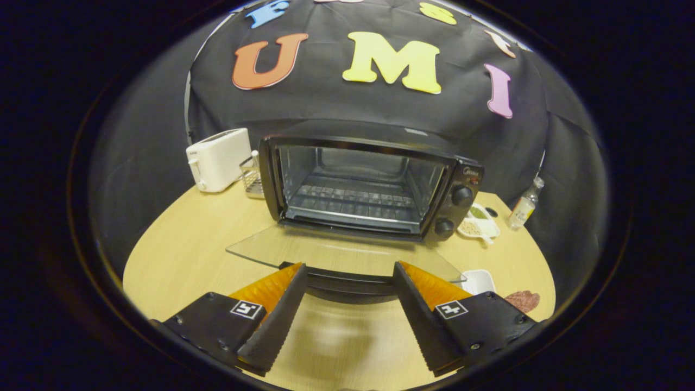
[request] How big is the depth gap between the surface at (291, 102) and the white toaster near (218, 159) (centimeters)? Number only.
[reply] 14.0
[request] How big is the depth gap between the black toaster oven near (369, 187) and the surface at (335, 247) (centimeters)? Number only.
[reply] 11.1
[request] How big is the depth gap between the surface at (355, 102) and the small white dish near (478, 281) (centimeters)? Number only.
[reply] 29.8
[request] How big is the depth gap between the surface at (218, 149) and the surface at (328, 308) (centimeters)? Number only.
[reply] 15.2
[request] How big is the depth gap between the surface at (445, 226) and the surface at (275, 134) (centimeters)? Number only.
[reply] 4.6
